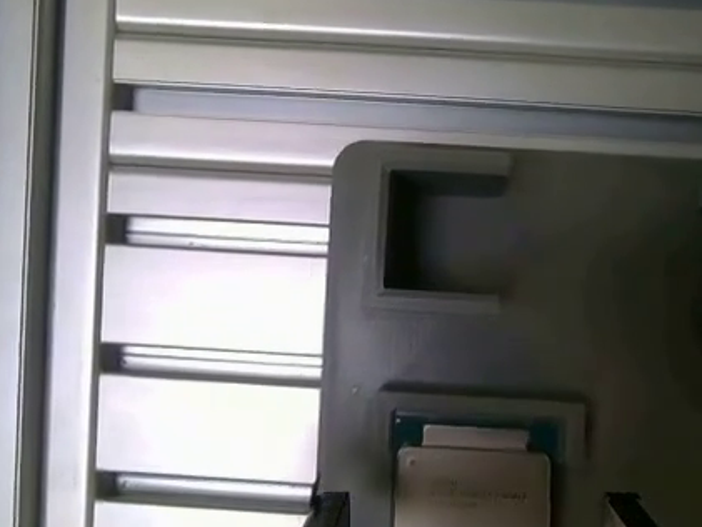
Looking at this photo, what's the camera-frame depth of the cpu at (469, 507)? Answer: 17.3 centimetres
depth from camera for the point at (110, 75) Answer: 21.3 centimetres
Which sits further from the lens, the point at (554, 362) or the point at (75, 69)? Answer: The point at (75, 69)
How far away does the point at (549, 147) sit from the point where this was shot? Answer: 19.4 centimetres
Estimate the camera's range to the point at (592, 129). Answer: 19.3 centimetres
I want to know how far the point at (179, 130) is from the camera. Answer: 20.9 centimetres
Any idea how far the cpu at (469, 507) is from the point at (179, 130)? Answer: 13.9 centimetres
